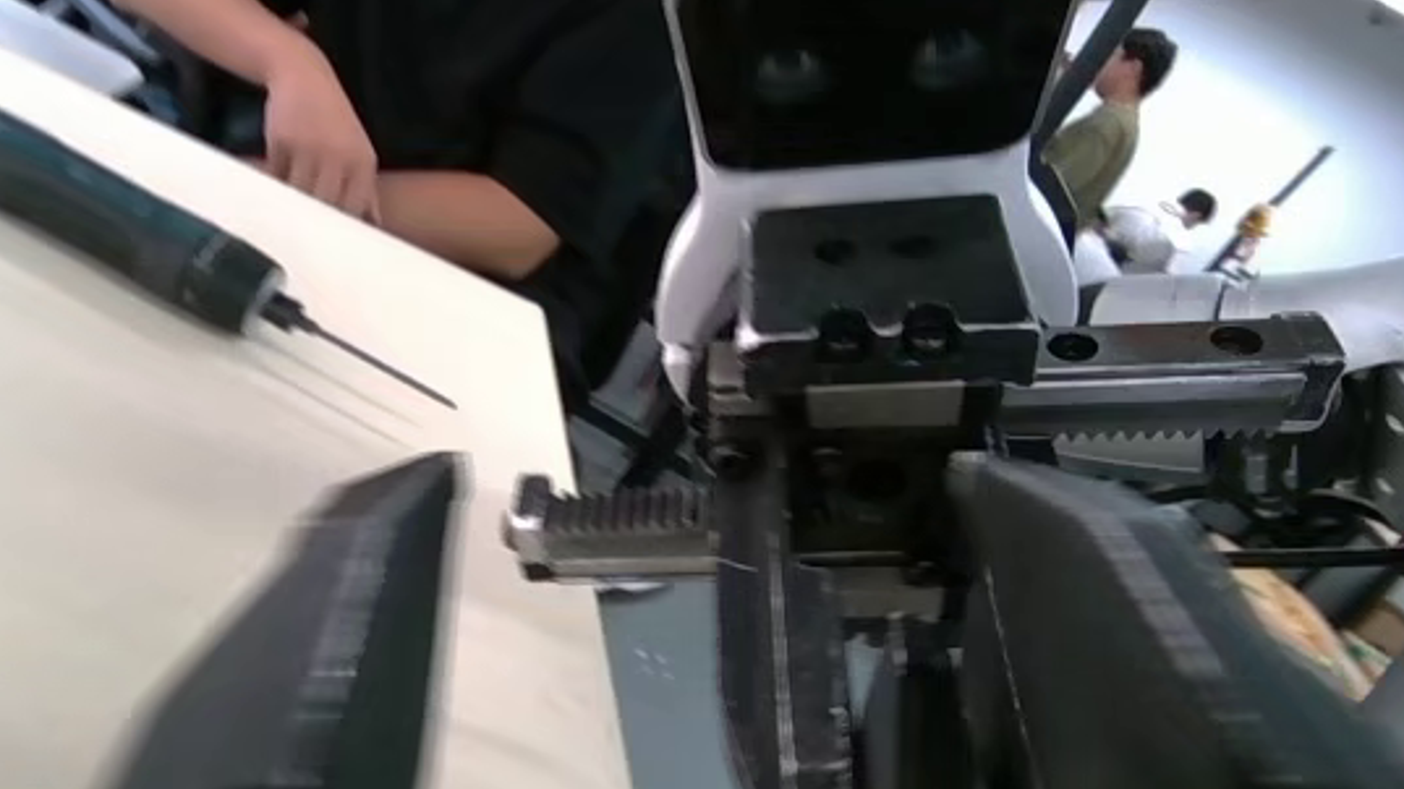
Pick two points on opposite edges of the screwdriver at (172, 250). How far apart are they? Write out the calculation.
Physical size ≈ 4.2 cm
Edge pixels: (149, 295), (193, 214)
Size in the image = √((193 - 149)² + (295 - 214)²) = 92 px
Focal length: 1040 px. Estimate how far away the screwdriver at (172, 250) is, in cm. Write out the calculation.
Depth = focal length · physical size / size in the image = 1040 · 4.2 / 92 = 47.5 cm
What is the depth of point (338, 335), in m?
0.516
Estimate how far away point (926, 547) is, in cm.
13.5
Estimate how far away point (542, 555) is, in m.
0.159
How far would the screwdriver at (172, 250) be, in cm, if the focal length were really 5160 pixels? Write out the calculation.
Depth = focal length · physical size / size in the image = 5160 · 4.2 / 92 = 235.6 cm
